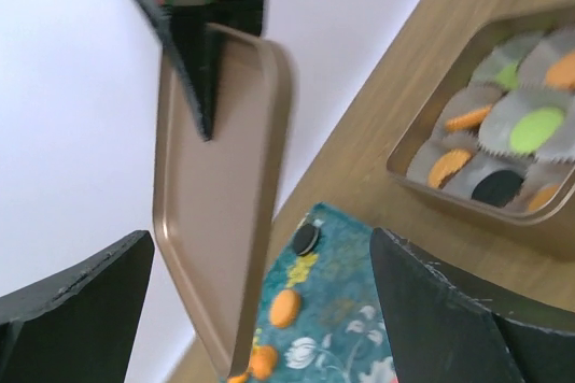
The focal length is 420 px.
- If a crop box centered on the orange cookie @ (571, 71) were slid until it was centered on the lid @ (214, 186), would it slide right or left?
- Left.
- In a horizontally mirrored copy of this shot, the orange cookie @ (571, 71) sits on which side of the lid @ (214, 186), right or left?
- Left.
